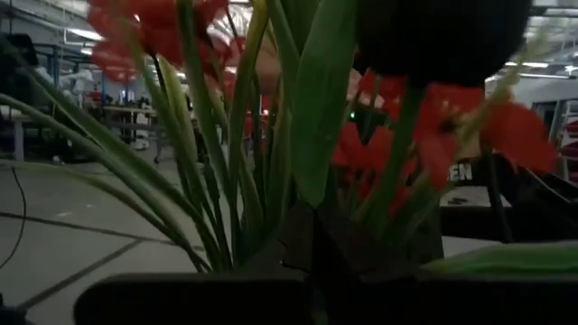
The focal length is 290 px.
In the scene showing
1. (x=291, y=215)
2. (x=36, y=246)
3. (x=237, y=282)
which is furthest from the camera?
(x=36, y=246)

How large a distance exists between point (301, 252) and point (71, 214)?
3.339 meters

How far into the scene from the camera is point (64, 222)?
249.4 cm

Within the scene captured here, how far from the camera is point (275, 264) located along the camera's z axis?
0.200 ft

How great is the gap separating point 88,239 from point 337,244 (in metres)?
2.748

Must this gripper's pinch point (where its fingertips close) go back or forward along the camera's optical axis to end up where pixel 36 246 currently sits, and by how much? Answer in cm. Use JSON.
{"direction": "forward", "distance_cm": 198.3}

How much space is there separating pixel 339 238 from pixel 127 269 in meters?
2.199

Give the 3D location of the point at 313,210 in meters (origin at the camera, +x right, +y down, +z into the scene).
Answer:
(0.007, 0.015, 0.095)

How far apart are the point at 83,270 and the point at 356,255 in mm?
2319

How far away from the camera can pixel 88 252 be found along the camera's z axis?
6.791 feet

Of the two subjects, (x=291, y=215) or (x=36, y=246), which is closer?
(x=291, y=215)

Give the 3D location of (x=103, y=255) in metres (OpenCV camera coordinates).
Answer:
(-1.316, 0.637, 2.032)

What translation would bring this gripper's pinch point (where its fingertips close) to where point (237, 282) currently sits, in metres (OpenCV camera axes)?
(-0.017, -0.005, -0.075)

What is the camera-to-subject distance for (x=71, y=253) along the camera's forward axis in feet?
6.687

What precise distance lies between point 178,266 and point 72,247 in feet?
2.776

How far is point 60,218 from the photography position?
259.1cm

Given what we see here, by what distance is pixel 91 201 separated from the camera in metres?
3.045

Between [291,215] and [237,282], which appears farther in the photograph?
[291,215]

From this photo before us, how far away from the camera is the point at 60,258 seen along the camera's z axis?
1.951 metres

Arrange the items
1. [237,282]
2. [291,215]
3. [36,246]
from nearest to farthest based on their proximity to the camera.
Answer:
[237,282], [291,215], [36,246]

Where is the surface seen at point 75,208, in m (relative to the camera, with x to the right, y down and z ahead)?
(-2.093, 0.425, 2.810)

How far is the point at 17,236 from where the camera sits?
2194 mm

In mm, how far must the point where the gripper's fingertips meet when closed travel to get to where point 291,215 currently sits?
22

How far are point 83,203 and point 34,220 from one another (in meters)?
0.518

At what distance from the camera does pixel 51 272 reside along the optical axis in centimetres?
179.6
